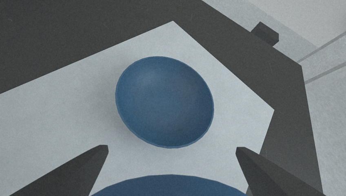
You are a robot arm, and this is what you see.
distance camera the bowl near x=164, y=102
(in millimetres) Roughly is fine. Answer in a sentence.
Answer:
Along the camera's viewing axis, the bowl near x=164, y=102 is 285 mm out.
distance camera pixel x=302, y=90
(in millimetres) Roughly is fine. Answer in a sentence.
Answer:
Along the camera's viewing axis, pixel x=302, y=90 is 497 mm out.
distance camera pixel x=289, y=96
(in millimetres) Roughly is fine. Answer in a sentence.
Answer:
Along the camera's viewing axis, pixel x=289, y=96 is 451 mm out.
